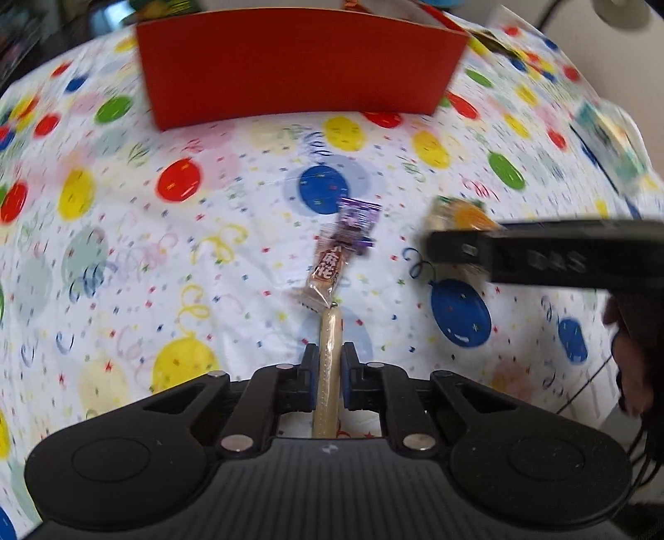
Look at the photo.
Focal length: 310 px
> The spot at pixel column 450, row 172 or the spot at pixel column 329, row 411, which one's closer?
spot at pixel column 329, row 411
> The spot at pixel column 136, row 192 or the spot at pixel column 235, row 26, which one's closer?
spot at pixel column 235, row 26
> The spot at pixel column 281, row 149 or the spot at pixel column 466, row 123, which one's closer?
spot at pixel column 281, row 149
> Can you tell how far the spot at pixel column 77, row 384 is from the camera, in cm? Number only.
13.4
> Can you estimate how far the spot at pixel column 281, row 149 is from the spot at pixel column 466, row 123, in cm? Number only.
21.6
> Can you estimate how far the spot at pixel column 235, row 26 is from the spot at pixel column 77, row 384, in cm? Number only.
25.2
